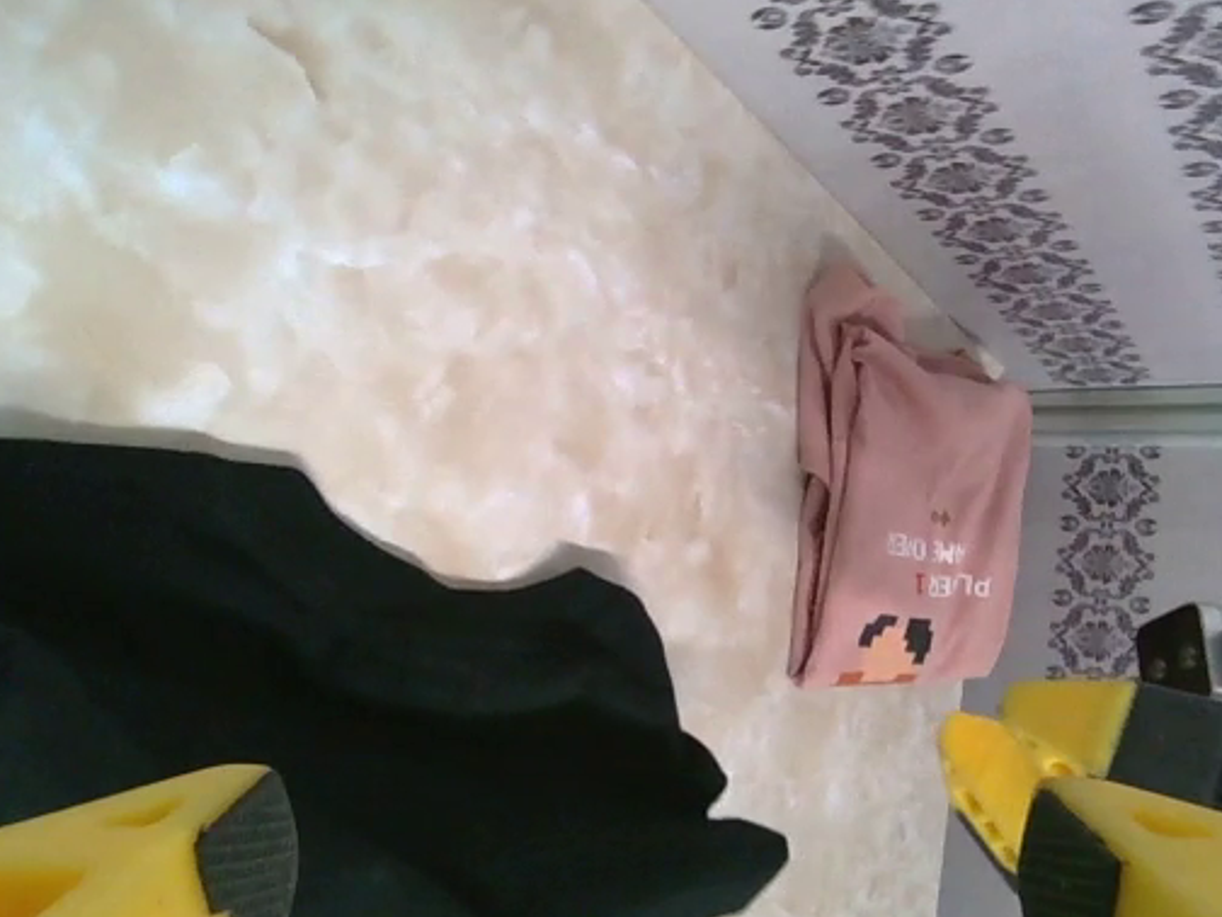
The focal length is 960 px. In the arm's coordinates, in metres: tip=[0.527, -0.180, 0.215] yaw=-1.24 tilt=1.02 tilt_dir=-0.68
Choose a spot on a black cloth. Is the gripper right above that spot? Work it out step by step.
Black cloth: pixel (117, 619)
Spot straight below the gripper: (66, 662)
Offset right in the image ~ 0.032 m
Offset up in the image ~ 0.000 m
Image right, in the arm's axes = (cos(yaw), sin(yaw)) = (cos(-1.24), sin(-1.24)) = (0.325, -0.946)
Image up, in the arm's axes = (-sin(yaw), cos(yaw)) = (0.946, 0.325)
Move = offset right * image right + offset up * image up = 0.032 * (0.325, -0.946) + 0.000 * (0.946, 0.325) = (0.010, -0.030) m
New position = tip + move = (0.527, -0.180) + (0.010, -0.030) = (0.537, -0.210) m
Length of the move = sqrt(0.010**2 + (-0.030)**2) = 0.032 m
Lined up (within 0.02 m)? 0.032 >= 0.02, so no
